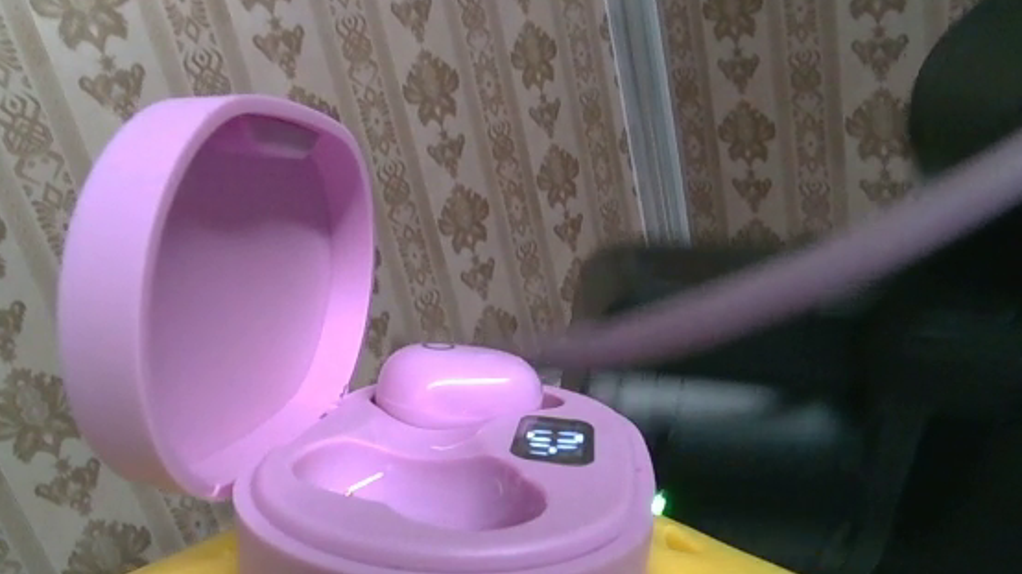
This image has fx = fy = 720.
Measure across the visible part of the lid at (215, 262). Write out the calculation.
Physical span ≈ 3.9 cm
Edge pixels: (215, 98), (215, 497)
Apparent span = 497 - 98 = 399 px
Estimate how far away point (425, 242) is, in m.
0.721
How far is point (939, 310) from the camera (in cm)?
12.4
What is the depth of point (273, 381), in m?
0.096
